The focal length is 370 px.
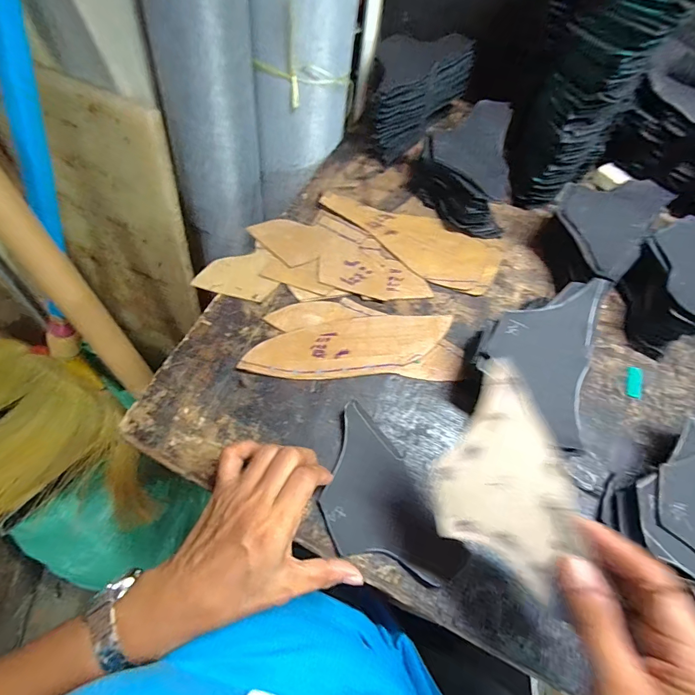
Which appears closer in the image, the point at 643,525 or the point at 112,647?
the point at 112,647

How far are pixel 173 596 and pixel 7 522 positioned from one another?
603 mm

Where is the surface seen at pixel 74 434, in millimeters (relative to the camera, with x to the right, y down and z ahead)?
(-533, 171, 718)

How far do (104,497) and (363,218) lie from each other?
26.15 inches

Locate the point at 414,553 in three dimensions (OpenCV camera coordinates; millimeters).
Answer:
(53, 163, 291)

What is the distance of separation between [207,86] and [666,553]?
604 millimetres

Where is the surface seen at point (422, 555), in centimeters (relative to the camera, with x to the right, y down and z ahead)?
(5.9, 16.4, 29.0)

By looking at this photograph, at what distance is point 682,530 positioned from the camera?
28.1 cm

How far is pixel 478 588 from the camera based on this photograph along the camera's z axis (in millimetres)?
285

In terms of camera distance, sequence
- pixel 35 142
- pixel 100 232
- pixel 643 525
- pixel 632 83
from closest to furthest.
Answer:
pixel 643 525 < pixel 632 83 < pixel 35 142 < pixel 100 232

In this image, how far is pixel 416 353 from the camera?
0.37 meters

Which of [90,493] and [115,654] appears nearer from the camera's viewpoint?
[115,654]

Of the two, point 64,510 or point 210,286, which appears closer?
point 210,286

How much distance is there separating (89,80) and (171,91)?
0.09 metres

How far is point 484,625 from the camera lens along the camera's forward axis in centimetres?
27.7

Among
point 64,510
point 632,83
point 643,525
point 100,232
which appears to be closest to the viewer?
point 643,525

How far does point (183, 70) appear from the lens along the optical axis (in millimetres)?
391

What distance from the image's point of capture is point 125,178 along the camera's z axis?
0.47 metres

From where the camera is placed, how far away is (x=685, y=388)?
36.2cm

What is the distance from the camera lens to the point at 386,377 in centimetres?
35.8

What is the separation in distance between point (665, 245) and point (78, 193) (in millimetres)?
741

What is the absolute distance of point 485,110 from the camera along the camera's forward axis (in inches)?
16.86

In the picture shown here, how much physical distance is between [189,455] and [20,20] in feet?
1.43
